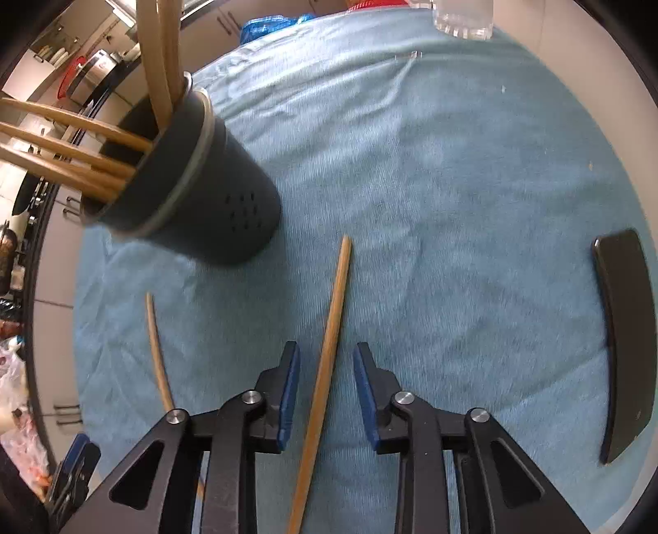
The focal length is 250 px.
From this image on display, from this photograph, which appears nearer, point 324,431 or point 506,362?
point 506,362

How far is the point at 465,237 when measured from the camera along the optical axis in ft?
0.402

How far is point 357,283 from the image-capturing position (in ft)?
0.444

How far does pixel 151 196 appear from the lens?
0.075m

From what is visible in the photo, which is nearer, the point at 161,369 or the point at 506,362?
the point at 506,362

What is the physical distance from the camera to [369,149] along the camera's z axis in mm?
149

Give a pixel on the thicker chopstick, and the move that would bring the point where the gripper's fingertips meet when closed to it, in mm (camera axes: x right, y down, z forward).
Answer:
(329, 349), offset (1, -2, -1)

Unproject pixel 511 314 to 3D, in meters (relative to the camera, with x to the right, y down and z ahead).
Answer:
(0.100, 0.017, 0.107)

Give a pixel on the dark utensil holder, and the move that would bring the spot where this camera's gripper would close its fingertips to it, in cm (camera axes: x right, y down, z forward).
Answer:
(214,197), offset (-5.1, -7.5, -2.8)

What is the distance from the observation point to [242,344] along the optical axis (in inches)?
5.83

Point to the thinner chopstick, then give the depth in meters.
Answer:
[158, 362], 0.164 meters

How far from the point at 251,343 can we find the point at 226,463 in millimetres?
100

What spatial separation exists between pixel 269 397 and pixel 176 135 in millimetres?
101

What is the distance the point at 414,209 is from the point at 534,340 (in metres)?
0.102

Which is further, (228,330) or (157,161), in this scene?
(228,330)

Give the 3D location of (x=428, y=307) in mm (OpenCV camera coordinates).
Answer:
(54, 12, 122)

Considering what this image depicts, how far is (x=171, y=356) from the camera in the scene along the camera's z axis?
0.164 m

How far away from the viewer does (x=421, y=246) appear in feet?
0.423

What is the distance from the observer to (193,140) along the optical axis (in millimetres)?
76

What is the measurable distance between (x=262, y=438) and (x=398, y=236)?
0.382ft
